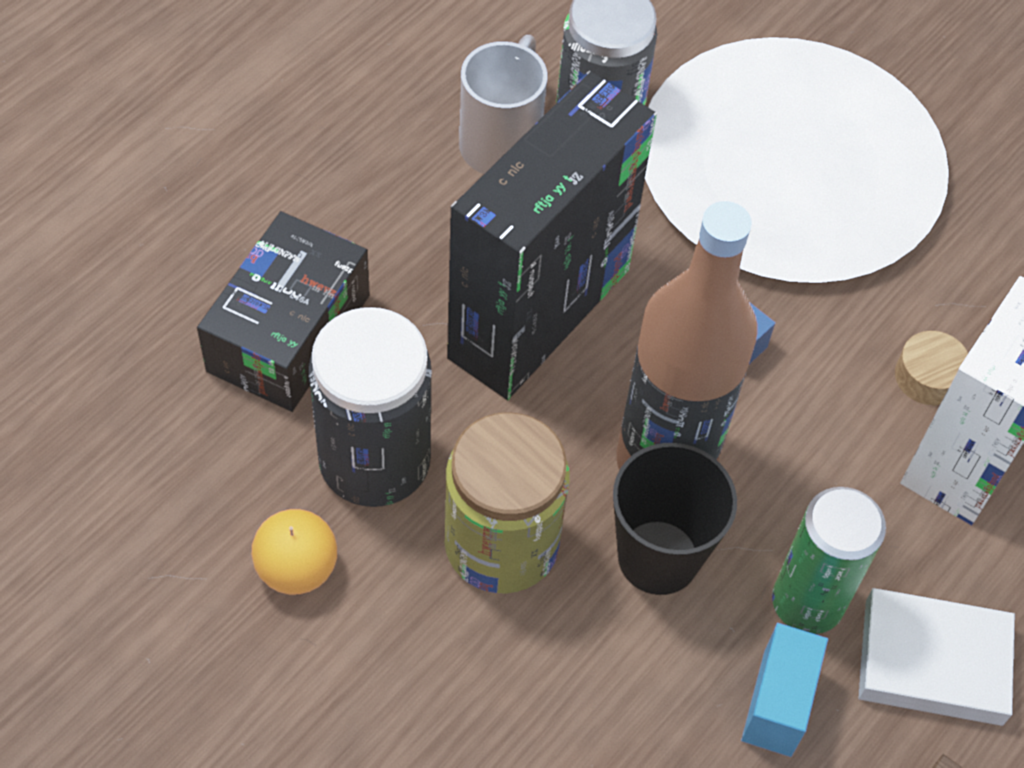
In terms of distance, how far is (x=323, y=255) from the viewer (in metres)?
1.294

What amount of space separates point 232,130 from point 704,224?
547 mm

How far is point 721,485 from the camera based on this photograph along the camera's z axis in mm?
1185

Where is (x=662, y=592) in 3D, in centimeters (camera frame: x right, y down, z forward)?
(10.8, 15.0, 122.6)

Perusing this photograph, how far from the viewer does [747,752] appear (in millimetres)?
1175

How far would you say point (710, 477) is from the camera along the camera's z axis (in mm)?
1193

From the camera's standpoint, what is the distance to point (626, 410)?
48.22 inches

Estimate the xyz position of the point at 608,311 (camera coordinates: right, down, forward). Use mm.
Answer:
(77, -58, 1357)

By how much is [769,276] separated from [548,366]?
194mm

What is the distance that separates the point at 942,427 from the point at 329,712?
473 mm

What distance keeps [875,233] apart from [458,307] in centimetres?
37.1

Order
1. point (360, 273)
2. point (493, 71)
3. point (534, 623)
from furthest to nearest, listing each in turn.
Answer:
point (493, 71) → point (360, 273) → point (534, 623)

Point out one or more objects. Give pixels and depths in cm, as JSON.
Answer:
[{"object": "jar", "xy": [505, 502], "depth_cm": 112.2}, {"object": "cylinder", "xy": [929, 366], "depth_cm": 131.4}]

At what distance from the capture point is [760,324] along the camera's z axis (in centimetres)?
131.5

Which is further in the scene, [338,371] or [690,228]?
[690,228]

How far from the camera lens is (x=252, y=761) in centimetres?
115.6

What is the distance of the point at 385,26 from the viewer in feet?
4.927
